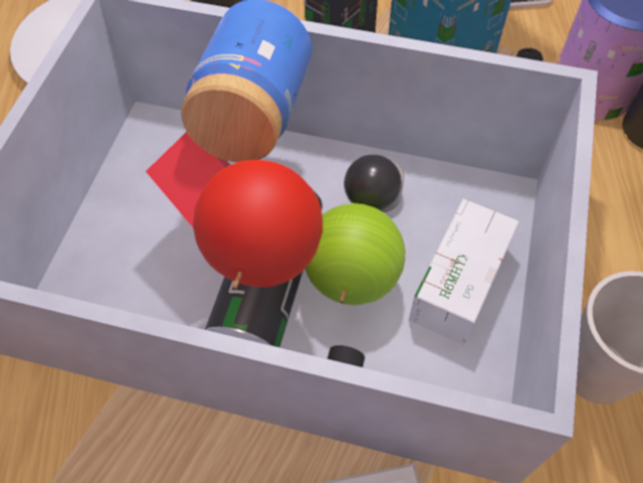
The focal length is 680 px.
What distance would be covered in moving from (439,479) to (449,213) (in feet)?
0.683

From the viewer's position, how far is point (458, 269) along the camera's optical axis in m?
0.479

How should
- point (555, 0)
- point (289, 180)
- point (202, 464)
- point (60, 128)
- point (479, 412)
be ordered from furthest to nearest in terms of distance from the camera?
point (555, 0)
point (60, 128)
point (202, 464)
point (289, 180)
point (479, 412)

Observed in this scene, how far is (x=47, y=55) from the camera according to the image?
0.485 meters

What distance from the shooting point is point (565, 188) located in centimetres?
44.6

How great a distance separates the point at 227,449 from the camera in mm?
460

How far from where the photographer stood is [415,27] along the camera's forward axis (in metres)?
0.590

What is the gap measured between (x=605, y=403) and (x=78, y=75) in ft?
1.474

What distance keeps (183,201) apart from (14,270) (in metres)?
0.137

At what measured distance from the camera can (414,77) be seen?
0.507m

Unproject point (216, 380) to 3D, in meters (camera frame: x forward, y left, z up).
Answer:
(0.417, 0.064, -0.085)

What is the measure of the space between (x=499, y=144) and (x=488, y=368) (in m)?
0.180

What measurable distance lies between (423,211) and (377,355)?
131mm

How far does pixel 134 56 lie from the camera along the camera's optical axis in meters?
0.567

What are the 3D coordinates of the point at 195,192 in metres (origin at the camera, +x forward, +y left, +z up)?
(0.459, 0.085, 0.033)

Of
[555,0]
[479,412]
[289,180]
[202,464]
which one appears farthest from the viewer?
[555,0]

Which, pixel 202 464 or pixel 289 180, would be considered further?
pixel 202 464

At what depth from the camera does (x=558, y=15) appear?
26.60 inches

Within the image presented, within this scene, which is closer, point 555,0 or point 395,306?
point 395,306

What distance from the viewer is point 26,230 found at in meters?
0.490

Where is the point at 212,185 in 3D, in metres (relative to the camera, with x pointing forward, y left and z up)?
(0.401, 0.064, 0.033)

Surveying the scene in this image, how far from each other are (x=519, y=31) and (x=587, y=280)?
0.896 feet
